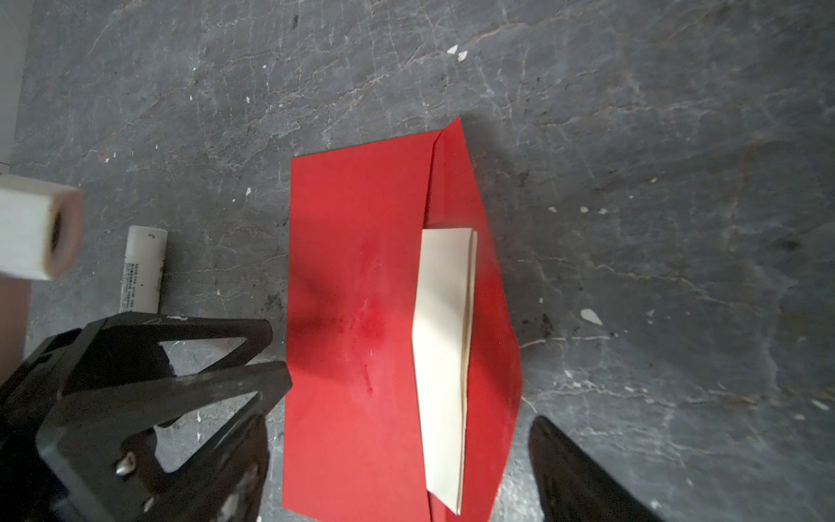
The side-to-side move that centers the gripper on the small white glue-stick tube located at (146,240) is 0.206 m left.
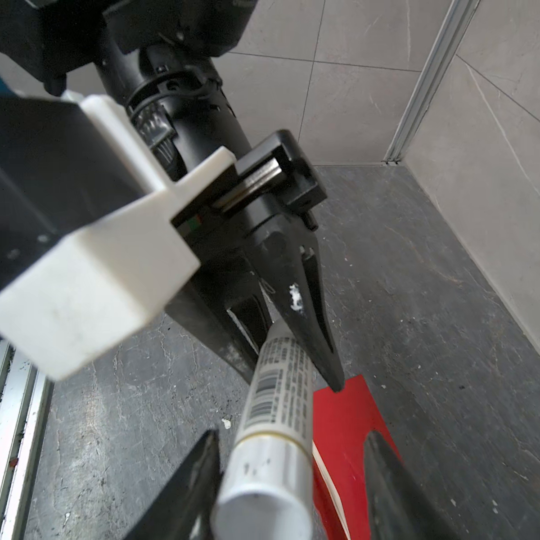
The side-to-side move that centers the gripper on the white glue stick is 0.006 m left.
